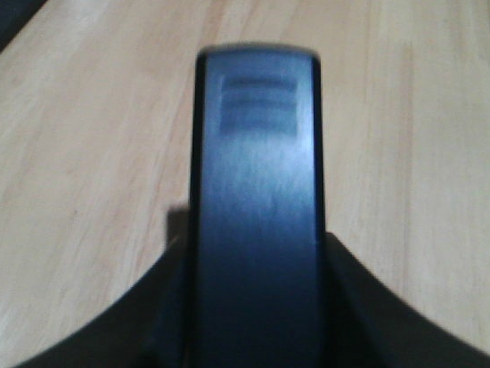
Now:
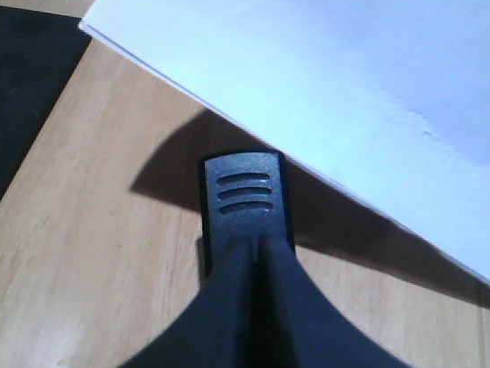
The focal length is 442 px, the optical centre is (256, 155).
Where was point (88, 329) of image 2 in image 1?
[18, 316]
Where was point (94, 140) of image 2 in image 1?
[59, 83]
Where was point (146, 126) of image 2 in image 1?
[127, 75]
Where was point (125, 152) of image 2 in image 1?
[96, 101]
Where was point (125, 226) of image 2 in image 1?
[85, 189]
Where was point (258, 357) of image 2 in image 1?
on the gripper
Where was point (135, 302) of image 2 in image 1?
[88, 286]
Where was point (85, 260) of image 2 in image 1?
[27, 225]
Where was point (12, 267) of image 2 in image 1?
out of view
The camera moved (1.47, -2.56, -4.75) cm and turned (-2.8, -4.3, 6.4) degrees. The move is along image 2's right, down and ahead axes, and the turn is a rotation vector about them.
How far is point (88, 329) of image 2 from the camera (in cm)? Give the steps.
Match in image 1: (18, 316)
Lens distortion: small
With the camera's turn undone = (18, 316) rotated by (2.8, 4.3, -6.4) degrees = (80, 309)
Parallax in y = 309 - 329 = -20 px
Pixels from centre = 309 - 155 = 154 px
Depth = (focal length * move down - pixels from centre * move ahead) / parallax = (442 * (-2.56) - 154 * (-4.75)) / (-20) = (-1131.52 - (-731.5)) / (-20) = -400.02 / (-20) = 20.0 cm
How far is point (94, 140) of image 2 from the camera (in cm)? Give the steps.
Match in image 1: (59, 83)
Lens distortion: small
With the camera's turn undone = (59, 83) rotated by (2.8, 4.3, -6.4) degrees = (88, 83)
Parallax in y = 83 - 140 = -57 px
Pixels from centre = 83 - 155 = -72 px
Depth = (focal length * move down - pixels from centre * move ahead) / parallax = (442 * (-2.56) - (-72) * (-4.75)) / (-57) = (-1131.52 - 342) / (-57) = -1473.52 / (-57) = 25.9 cm
